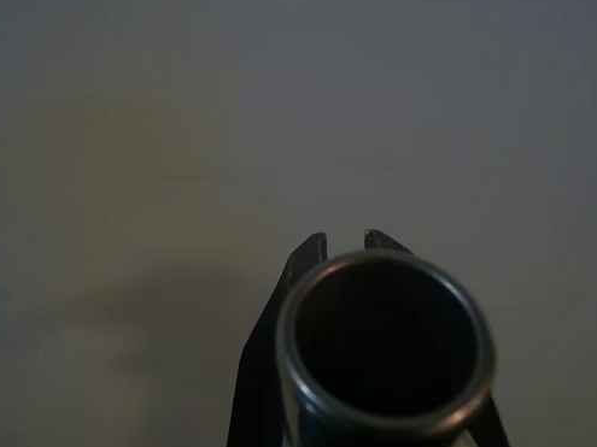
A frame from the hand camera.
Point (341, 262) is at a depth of 6.8 centimetres.
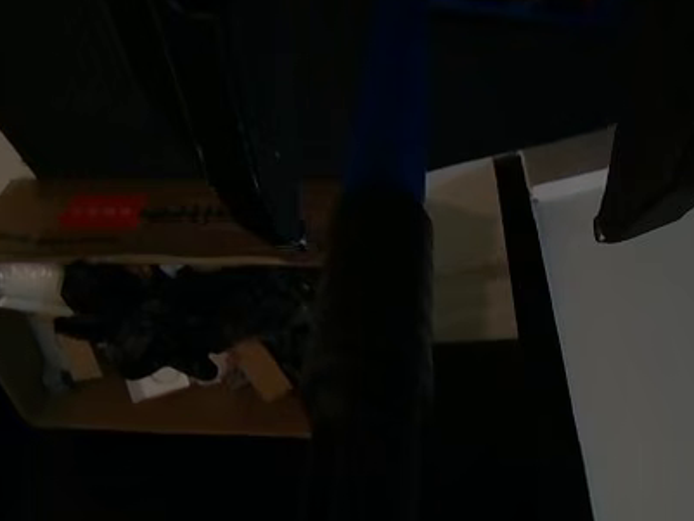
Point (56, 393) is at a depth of 89.8 centimetres.
